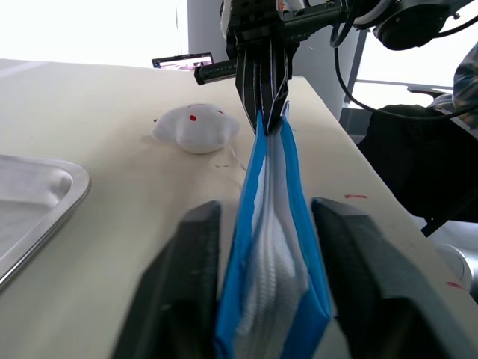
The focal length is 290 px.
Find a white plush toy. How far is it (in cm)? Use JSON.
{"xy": [196, 128], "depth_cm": 29.6}
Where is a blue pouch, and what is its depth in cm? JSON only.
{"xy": [272, 262], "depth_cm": 7.9}
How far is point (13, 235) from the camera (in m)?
0.189
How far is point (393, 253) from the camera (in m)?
0.067
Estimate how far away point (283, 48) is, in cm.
20.6
